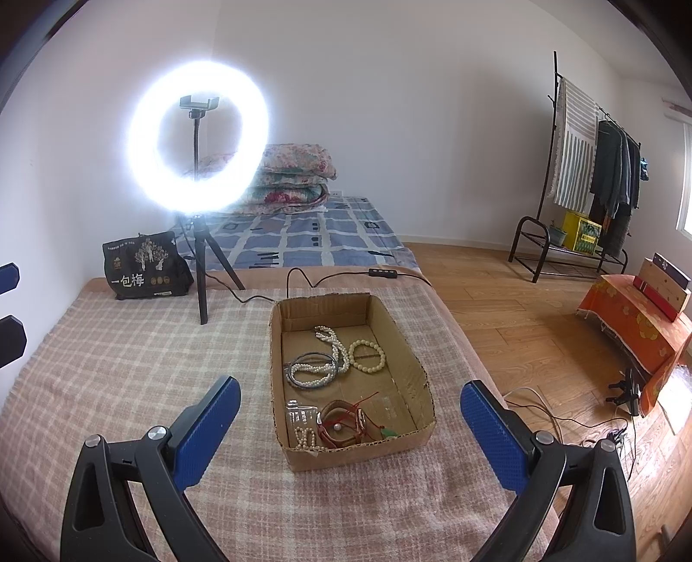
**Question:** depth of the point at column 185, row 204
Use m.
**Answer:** About 0.392 meters from the camera.

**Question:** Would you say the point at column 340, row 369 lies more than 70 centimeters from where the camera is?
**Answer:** No

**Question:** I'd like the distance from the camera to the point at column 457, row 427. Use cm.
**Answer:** About 30.1 centimeters from the camera.

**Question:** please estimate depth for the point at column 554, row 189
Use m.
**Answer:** Roughly 1.251 meters.

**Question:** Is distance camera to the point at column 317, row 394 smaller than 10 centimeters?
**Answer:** No

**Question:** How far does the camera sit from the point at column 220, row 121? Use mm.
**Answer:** 1208 millimeters, roughly.

